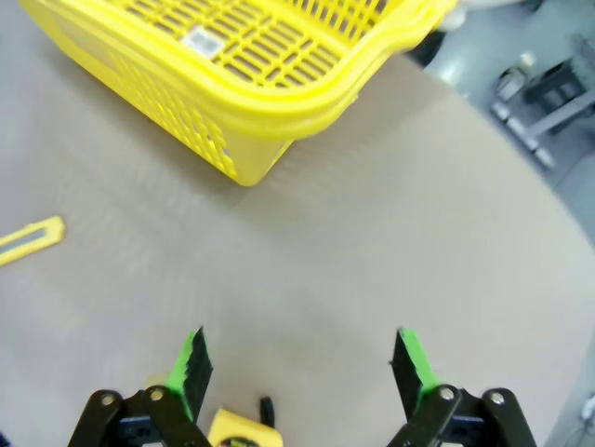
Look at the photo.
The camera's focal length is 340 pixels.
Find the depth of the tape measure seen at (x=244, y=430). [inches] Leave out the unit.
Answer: 8.9
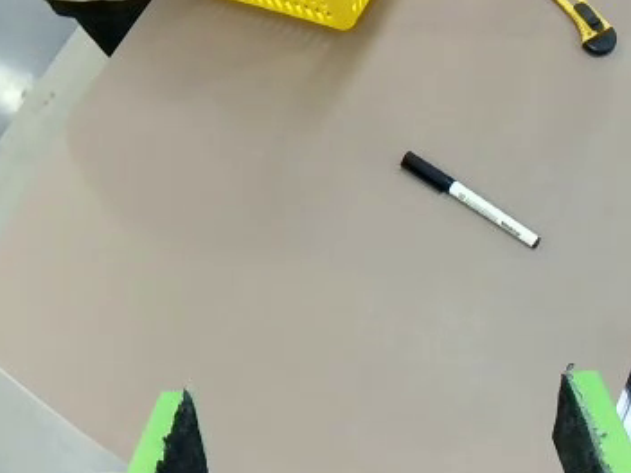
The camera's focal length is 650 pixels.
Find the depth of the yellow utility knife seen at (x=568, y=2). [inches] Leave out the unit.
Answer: 22.6
